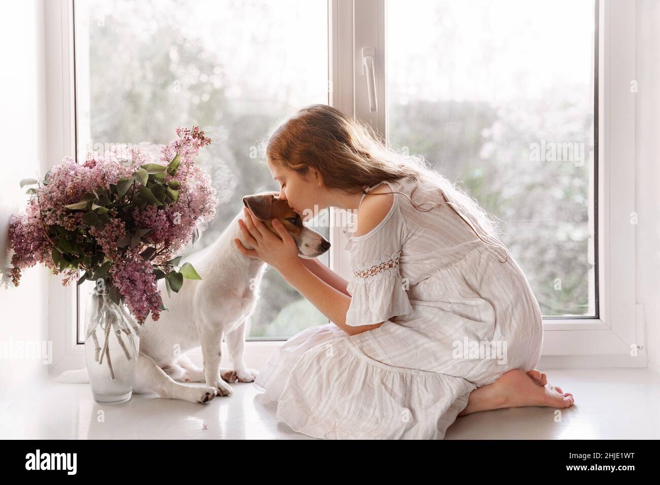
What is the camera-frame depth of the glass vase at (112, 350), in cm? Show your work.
Edge pixels: (103, 284), (103, 404)
True size across the view ≈ 32.2 cm
Size in the image = 404 − 284 = 120 px
Focal length ≈ 530 px
Distance = focal length × true size / size in the image = 530 × 32.2 / 120 = 142.2 cm
